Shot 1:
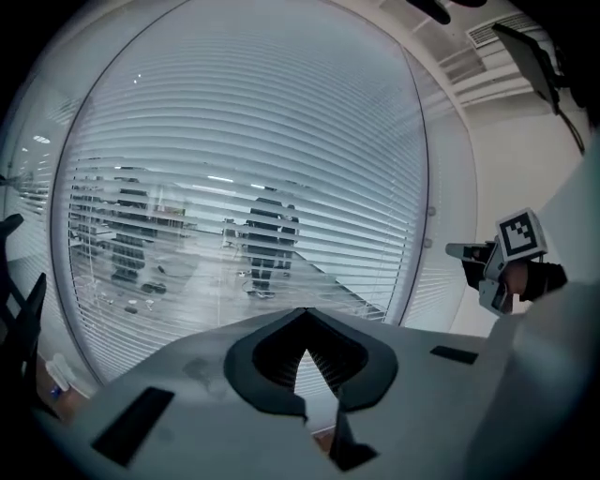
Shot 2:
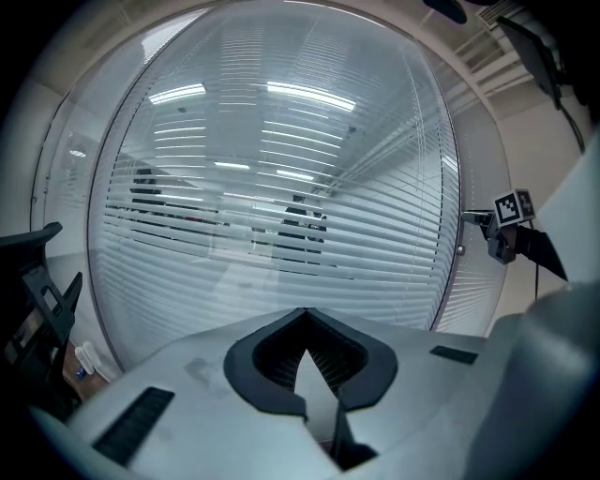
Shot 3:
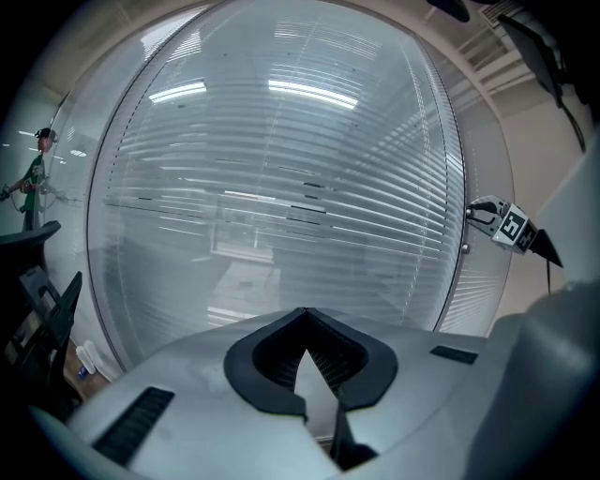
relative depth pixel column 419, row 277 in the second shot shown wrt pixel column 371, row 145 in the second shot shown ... 6.0 cm
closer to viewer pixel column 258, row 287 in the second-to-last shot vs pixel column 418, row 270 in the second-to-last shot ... pixel column 258, row 287 in the second-to-last shot
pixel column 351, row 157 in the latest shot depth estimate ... 22.7 cm
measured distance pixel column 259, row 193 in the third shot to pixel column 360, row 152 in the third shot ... 19.8 cm
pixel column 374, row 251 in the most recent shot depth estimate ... 25.6 cm
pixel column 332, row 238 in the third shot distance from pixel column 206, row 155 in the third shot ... 25.9 cm
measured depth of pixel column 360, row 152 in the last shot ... 22.8 cm
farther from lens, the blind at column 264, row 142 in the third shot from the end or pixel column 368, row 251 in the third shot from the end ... pixel column 368, row 251 in the third shot from the end
